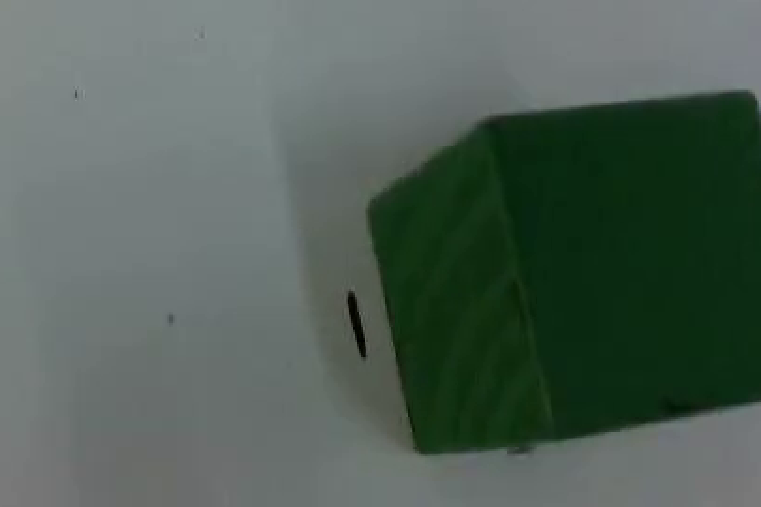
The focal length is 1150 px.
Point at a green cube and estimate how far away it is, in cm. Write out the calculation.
Pixel: (592, 273)
Endpoints: (557, 109), (621, 427)
Size in the image = √((621 − 557)² + (427 − 109)²) = 324 px
True size ≈ 5.0 cm
Depth = focal length × true size ÷ size in the image = 1150 × 5.0 ÷ 324 = 17.7 cm
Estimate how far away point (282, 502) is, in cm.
21.4
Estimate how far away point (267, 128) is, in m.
0.230
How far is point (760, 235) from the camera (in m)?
0.184
